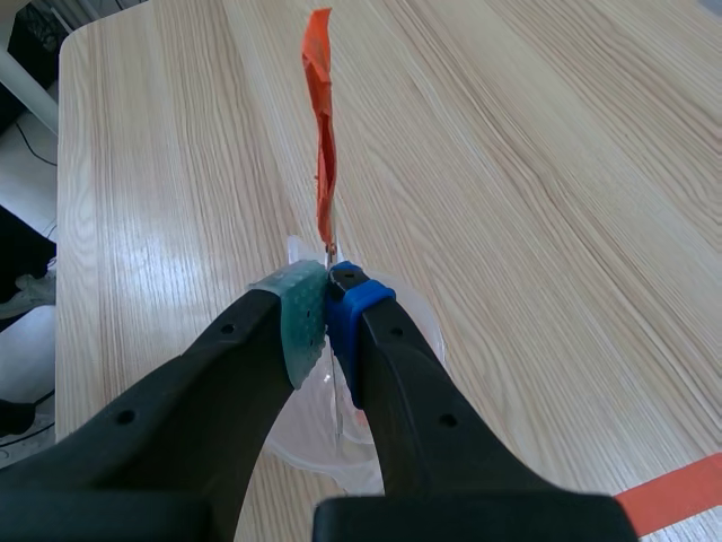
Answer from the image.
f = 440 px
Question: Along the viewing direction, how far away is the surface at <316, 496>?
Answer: ~25.8 cm.

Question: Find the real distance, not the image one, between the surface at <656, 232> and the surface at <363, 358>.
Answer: ~28.4 cm.

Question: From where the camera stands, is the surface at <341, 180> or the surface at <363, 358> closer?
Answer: The surface at <363, 358>.

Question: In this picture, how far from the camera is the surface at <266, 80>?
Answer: ~43.2 cm.

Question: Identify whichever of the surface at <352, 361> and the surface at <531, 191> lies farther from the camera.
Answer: The surface at <531, 191>.

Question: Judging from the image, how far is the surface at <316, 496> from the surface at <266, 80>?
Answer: ~37.0 cm.

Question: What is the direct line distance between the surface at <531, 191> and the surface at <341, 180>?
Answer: ~15.0 cm.

